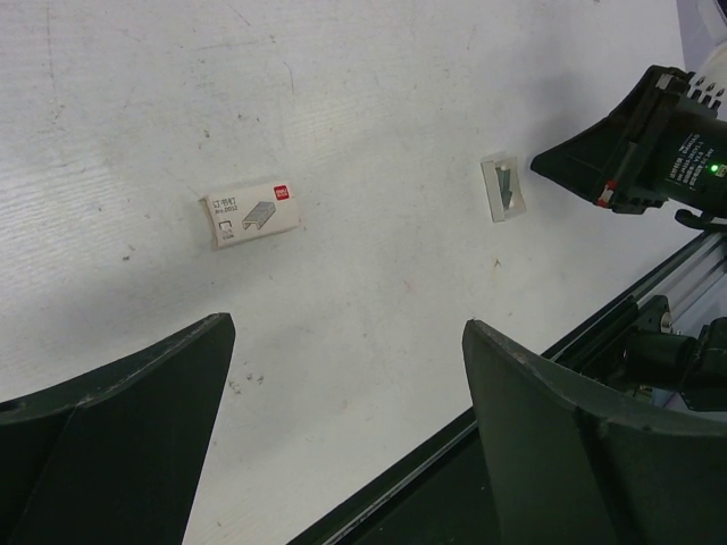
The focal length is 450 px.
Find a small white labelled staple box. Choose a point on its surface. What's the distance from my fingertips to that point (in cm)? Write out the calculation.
Where the fingertips would meet: pixel (346, 329), depth ≈ 14.9 cm
Small white labelled staple box: pixel (243, 215), depth ≈ 25.9 cm
Forward = object depth - fingertip depth = 25.9 - 14.9 = 11.0 cm
Right of the fingertips ≈ -6.3 cm
Down from the fingertips ≈ -5.3 cm
Total distance = √(forward² + right² + down²) = √(11.0² + (-6.3)² + (-5.3)²) = 13.7 cm
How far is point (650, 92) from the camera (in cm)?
30.2
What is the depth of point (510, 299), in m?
0.41
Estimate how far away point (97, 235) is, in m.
0.23
